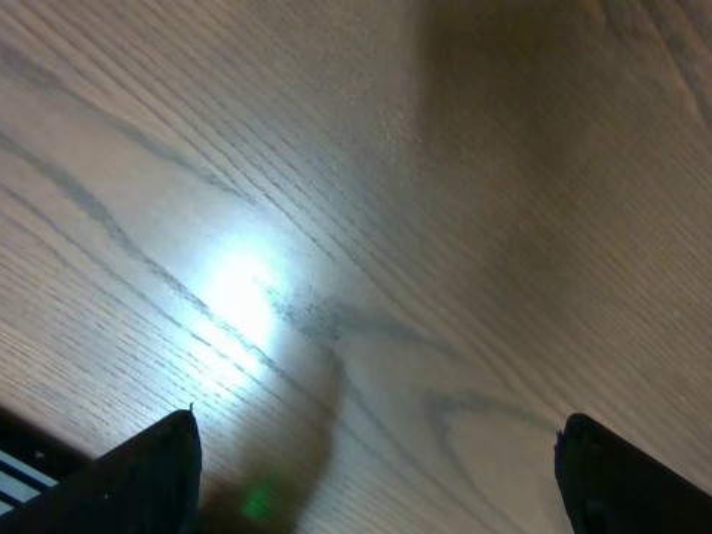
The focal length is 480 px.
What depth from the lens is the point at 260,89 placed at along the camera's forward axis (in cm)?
24.5

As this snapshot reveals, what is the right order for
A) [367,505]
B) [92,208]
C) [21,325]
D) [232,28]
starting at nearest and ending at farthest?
1. [232,28]
2. [92,208]
3. [21,325]
4. [367,505]

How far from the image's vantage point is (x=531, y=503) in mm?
314

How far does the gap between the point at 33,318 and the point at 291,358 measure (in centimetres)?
15.0

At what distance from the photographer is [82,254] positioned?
10.75 inches

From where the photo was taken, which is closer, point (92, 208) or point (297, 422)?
point (92, 208)

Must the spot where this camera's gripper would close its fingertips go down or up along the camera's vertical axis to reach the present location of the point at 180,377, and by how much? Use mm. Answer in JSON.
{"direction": "down", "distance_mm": 32}

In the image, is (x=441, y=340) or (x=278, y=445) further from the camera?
(x=278, y=445)

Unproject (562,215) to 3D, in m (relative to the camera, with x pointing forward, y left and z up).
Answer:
(0.259, -0.114, 0.028)

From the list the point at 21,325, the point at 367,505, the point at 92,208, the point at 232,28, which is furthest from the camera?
the point at 367,505

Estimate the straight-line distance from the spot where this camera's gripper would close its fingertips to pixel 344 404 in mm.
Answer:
207

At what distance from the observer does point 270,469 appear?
1.021ft

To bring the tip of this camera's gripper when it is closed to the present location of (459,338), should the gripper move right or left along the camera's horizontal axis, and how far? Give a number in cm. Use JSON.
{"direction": "right", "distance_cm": 5.7}

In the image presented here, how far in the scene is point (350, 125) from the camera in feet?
0.815

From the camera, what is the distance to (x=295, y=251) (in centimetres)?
26.8

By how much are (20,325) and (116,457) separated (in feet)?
0.874

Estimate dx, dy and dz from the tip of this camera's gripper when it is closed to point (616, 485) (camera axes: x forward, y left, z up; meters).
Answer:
(-0.024, -0.036, 0.000)

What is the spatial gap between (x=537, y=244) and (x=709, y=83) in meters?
0.118

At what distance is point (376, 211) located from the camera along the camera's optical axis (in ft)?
0.856

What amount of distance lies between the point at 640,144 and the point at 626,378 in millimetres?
140

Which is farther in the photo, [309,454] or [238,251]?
[309,454]

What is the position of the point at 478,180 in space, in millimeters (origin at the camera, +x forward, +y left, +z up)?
(255, -66, 46)

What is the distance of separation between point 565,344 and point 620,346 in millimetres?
34

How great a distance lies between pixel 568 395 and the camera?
0.290 meters

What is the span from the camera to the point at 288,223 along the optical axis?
0.264 metres

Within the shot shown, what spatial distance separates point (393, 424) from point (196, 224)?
0.167m

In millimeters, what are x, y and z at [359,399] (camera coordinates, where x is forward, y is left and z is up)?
(294, -3, -81)
